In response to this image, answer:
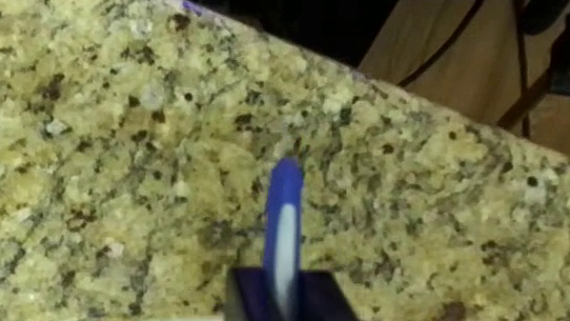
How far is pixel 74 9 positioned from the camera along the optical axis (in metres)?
0.323

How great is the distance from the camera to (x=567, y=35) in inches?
22.08

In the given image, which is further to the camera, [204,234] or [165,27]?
[165,27]

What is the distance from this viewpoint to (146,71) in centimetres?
31.9

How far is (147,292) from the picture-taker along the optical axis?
0.291m

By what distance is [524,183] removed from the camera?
0.326 m

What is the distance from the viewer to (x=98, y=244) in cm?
29.4

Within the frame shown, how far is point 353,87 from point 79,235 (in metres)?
0.127

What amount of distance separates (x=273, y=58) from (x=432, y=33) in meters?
1.058

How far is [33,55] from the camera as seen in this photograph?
0.314m

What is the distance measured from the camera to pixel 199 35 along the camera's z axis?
12.89 inches

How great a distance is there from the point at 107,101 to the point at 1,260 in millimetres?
78

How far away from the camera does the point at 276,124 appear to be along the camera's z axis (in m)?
0.319

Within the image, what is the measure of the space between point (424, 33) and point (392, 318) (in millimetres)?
1092

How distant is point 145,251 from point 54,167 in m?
0.050

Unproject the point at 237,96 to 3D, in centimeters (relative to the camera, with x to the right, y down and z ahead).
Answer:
(-2.0, -2.6, 32.1)

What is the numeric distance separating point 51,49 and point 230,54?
0.075 meters

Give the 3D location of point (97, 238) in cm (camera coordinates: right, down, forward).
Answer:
(-7.3, 3.0, 29.4)

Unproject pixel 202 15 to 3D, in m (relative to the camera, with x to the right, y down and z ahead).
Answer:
(-0.035, -0.061, 0.331)
